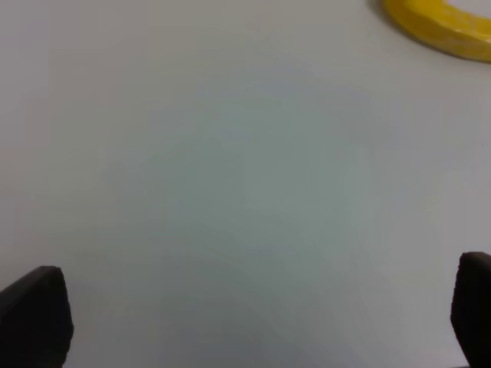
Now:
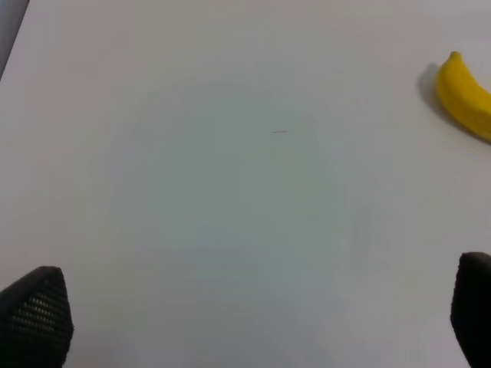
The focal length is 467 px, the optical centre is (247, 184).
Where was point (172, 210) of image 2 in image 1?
[120, 147]
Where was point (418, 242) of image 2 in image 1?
[361, 158]
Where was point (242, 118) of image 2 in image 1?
[182, 38]
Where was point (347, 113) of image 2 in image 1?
[290, 24]
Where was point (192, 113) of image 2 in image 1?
[127, 36]
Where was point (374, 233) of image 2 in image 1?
[320, 152]
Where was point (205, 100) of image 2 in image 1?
[140, 19]
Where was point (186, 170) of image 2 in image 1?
[129, 102]
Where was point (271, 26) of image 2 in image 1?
out of view
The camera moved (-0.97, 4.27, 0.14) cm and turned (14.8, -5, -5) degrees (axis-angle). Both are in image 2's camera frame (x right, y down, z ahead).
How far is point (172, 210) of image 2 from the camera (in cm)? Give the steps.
Same point in image 1: (120, 147)
Lens distortion: small
With the camera's turn undone = (120, 147) rotated by (-14.8, 5, 5) degrees = (160, 259)
Shift in y = 259 - 210 = 49 px
Pixels from centre = 259 - 184 = 75 px
Depth = (focal length × move down - pixels from centre × move ahead) / shift = (467 × 4.27 - 75 × 0.14) / 49 = (1994.09 - 10.5) / 49 = 1983.59 / 49 = 40.5 cm
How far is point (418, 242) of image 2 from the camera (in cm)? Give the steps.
Same point in image 1: (361, 158)
Lens distortion: small
With the camera's turn undone = (361, 158) rotated by (-14.8, 5, 5) degrees = (405, 293)
Shift in y = 293 - 242 = 51 px
Pixels from centre = 293 - 184 = 109 px
Depth = (focal length × move down - pixels from centre × move ahead) / shift = (467 × 4.27 - 109 × 0.14) / 51 = (1994.09 - 15.26) / 51 = 1978.83 / 51 = 38.8 cm
